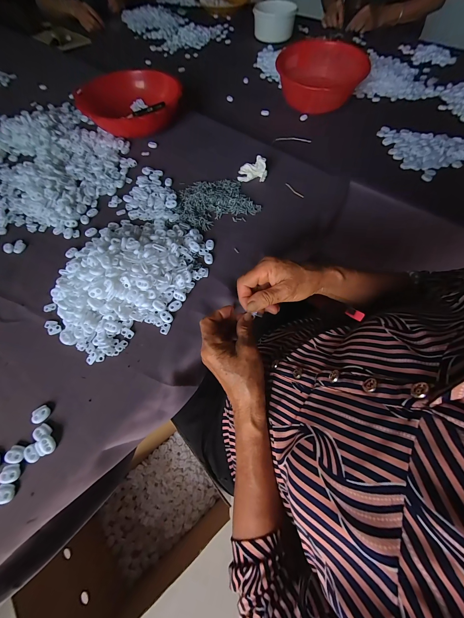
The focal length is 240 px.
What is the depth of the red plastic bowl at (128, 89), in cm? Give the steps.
Edge pixels: (73, 95), (181, 95)
Real size ~ 26.7 cm
Size in pixels = 181 - 73 = 108 px
Distance = focal length * real size / size in pixels = 240 * 26.7 / 108 = 59.3 cm
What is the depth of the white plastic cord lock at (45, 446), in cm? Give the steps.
Edge pixels: (36, 451), (55, 441)
Real size ~ 2.6 cm
Size in pixels = sqrt((55 - 36)**2 + (451 - 441)**2) = 21 px
Distance = focal length * real size / size in pixels = 240 * 2.6 / 21 = 29.7 cm
